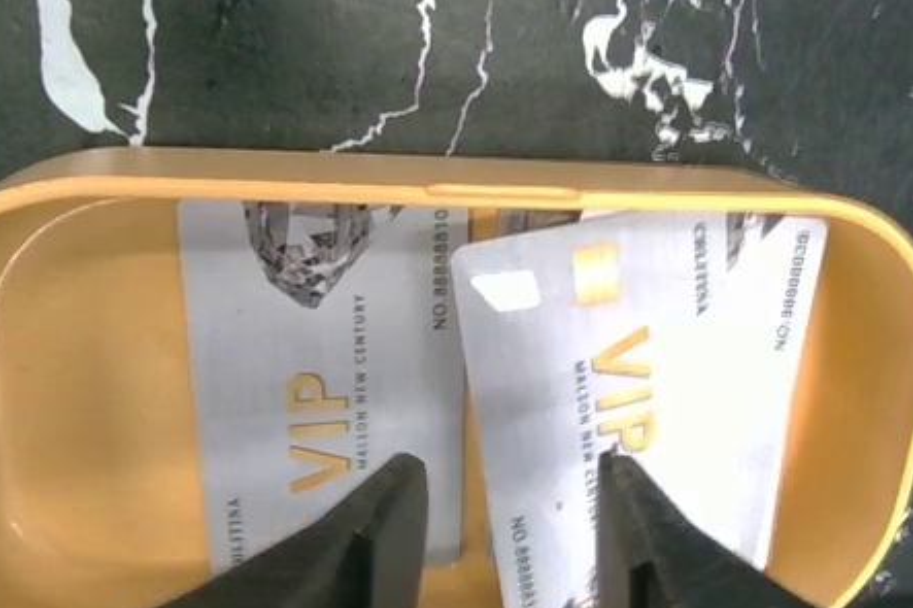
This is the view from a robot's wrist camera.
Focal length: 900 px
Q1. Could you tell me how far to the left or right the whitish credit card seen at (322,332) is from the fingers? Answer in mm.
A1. Left: 37 mm.

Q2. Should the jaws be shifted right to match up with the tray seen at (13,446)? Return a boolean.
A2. False

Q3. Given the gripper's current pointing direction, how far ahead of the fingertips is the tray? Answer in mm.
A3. Approx. 13 mm.

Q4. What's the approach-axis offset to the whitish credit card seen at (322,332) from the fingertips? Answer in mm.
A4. Approx. 36 mm.

